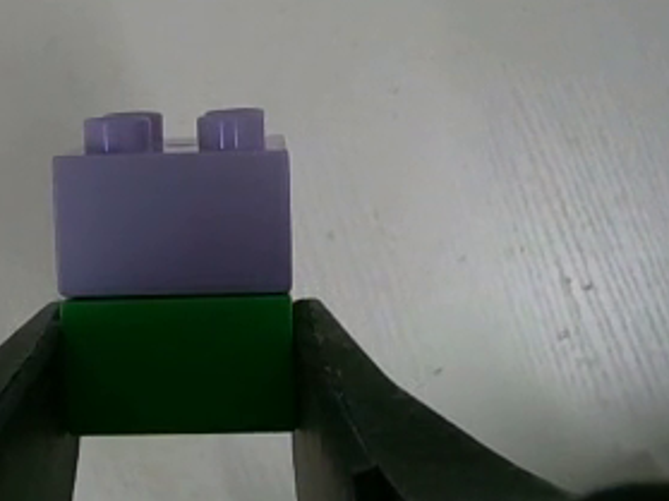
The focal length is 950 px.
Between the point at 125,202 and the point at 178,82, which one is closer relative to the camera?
the point at 125,202

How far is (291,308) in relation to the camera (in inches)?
5.10

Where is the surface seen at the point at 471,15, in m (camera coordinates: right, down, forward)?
(0.048, -0.083, 0.339)

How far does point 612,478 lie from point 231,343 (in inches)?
9.87

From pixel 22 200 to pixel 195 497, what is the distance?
0.127m

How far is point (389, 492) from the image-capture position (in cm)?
7.8

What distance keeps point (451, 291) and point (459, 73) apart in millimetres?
77

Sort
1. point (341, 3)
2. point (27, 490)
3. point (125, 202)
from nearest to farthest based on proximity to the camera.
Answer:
point (27, 490) < point (125, 202) < point (341, 3)

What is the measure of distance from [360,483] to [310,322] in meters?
0.053

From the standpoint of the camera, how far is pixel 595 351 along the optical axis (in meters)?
0.343

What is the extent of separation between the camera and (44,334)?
12.4 centimetres

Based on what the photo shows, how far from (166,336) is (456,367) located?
0.228 meters

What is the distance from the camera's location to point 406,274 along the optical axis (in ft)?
1.124

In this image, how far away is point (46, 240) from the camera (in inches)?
13.54

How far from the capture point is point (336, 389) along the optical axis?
0.347 ft

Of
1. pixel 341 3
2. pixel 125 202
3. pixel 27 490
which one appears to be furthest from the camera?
pixel 341 3

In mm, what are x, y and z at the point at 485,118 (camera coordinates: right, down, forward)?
(52, -47, 340)

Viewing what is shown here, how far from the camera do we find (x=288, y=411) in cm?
13.1

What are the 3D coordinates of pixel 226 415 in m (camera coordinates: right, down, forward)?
(-0.015, 0.023, 0.130)

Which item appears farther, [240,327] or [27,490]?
[240,327]

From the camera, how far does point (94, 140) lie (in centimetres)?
12.6
